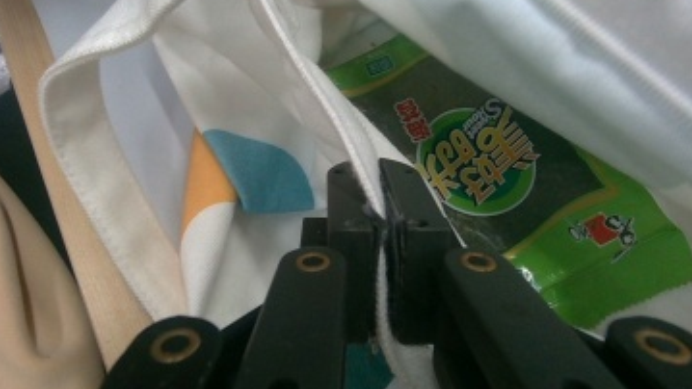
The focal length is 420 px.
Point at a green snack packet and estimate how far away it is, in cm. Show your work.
Pixel: (540, 205)
Endpoints: (352, 59), (656, 293)
Size in pixels = √((656 − 352)² + (293 − 59)²) = 384 px
Physical size ≈ 15.6 cm
Depth = focal length × physical size / size in pixels = 420 × 15.6 / 384 = 17.1 cm
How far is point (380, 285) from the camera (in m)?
0.083
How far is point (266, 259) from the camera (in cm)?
18.3
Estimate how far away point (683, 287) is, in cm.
15.7
